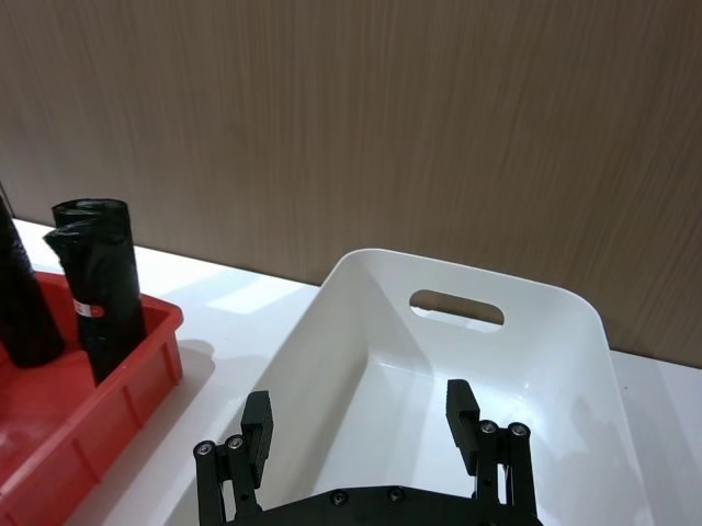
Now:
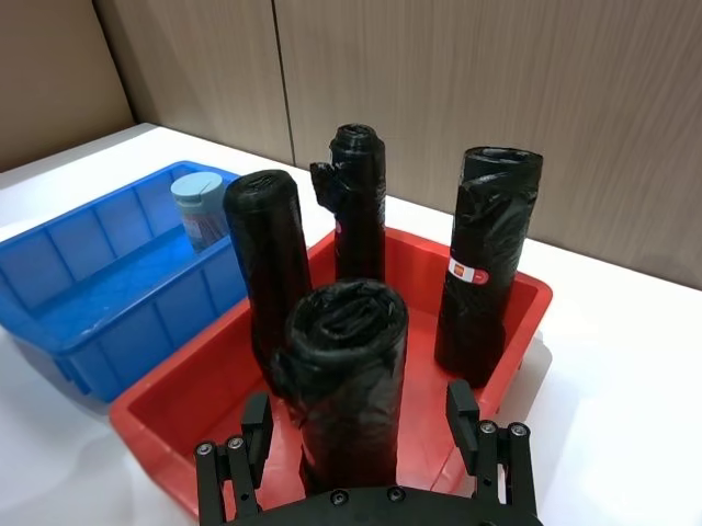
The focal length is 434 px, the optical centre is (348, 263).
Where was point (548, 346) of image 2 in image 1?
[215, 360]
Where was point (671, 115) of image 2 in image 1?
[289, 161]
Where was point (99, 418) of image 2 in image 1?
out of view
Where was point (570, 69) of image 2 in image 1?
[214, 125]
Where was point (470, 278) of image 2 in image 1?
[89, 313]
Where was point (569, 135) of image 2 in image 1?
[231, 178]
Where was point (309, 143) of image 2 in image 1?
[24, 193]
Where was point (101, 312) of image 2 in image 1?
out of view
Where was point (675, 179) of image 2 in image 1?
[309, 209]
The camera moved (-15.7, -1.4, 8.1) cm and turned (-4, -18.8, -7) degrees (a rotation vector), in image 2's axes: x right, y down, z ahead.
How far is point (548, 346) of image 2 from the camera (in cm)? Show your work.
Same point in image 1: (215, 360)
Lens distortion: small
With the camera's turn undone = (215, 360) rotated by (4, 18.8, 7) degrees = (353, 317)
Parallax in x = 353 - 548 = -195 px
Pixels from centre = 353 - 348 = 5 px
Depth = (focal length * move right - pixels from centre * move ahead) / parallax = (434 * (-15.7) - 5 * 8.1) / (-195) = (-6813.8 - 40.5) / (-195) = -6854.3 / (-195) = 35.2 cm
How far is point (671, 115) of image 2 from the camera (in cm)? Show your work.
Same point in image 1: (289, 161)
Lens distortion: small
With the camera's turn undone = (289, 161) rotated by (4, 18.8, 7) degrees = (448, 129)
Parallax in x = 448 - 671 = -223 px
Pixels from centre = 448 - 348 = 100 px
Depth = (focal length * move right - pixels from centre * move ahead) / parallax = (434 * (-15.7) - 100 * 8.1) / (-223) = (-6813.8 - 810) / (-223) = -7623.8 / (-223) = 34.2 cm
